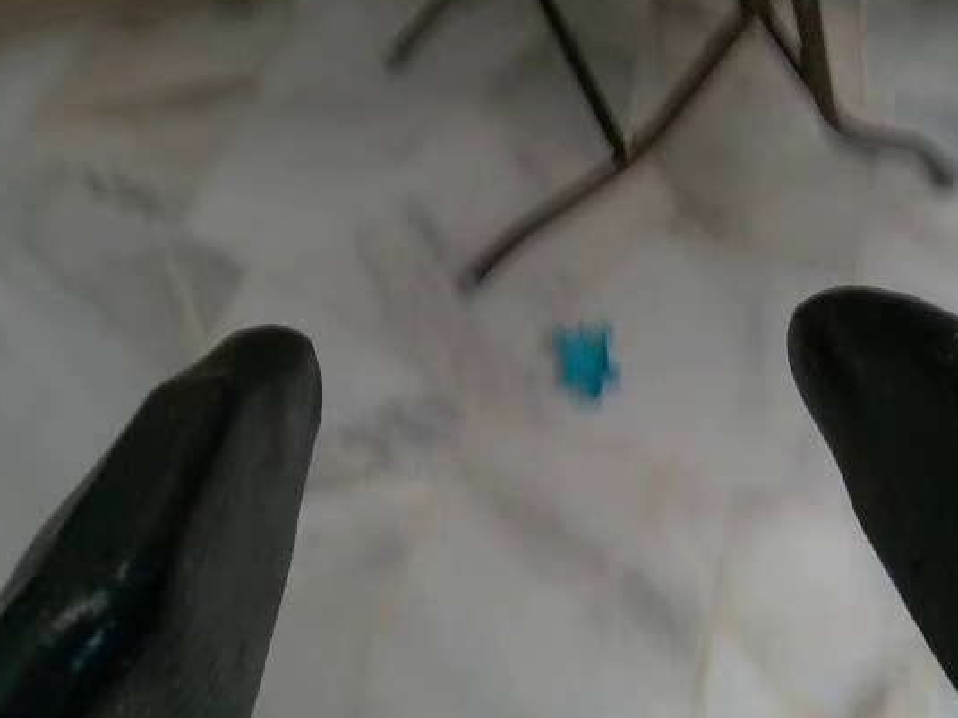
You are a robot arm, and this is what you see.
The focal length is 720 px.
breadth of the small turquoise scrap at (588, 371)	2.4 inches.
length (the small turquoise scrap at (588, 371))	3.6 inches.
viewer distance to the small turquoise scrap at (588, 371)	31.4 inches.
